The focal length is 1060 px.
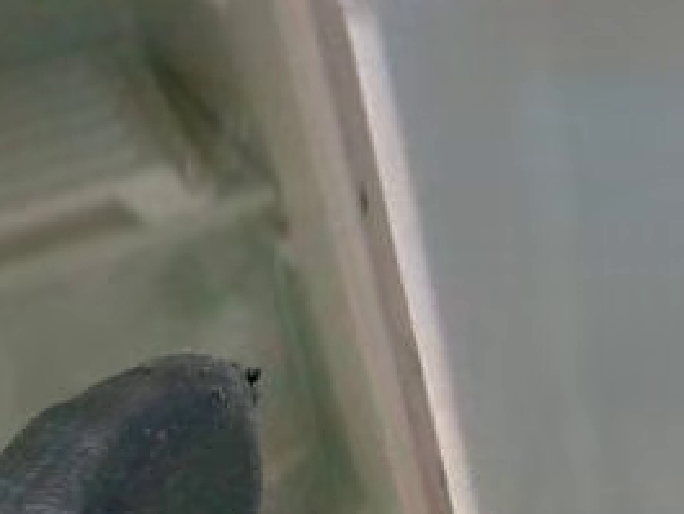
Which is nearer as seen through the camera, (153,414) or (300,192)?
(153,414)

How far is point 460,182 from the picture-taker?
1.033 feet

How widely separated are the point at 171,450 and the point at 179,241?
1.513 feet

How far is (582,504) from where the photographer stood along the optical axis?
0.410m

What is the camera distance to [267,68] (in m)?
0.476

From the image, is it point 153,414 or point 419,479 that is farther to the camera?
point 419,479

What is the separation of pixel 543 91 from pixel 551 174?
0.046 m

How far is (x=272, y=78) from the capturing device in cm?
47.8

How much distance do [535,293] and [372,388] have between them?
17.3cm

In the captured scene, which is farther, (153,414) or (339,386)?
(339,386)

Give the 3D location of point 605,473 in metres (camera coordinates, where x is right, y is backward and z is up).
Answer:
(0.111, -0.430, -0.092)

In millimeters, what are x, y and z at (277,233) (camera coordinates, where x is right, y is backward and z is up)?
(-32, -555, 11)

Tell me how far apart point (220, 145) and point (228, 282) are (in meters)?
0.070

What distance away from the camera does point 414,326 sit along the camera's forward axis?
13.17 inches

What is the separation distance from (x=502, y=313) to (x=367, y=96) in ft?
0.298

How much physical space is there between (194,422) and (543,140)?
25.6 cm

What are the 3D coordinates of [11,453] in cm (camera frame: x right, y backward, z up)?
(-2.3, -7.7, -1.4)

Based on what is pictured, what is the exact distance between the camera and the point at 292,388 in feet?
1.988

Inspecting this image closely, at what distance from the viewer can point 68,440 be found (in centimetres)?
7.7

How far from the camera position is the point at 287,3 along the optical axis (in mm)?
420

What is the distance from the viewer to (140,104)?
0.609m
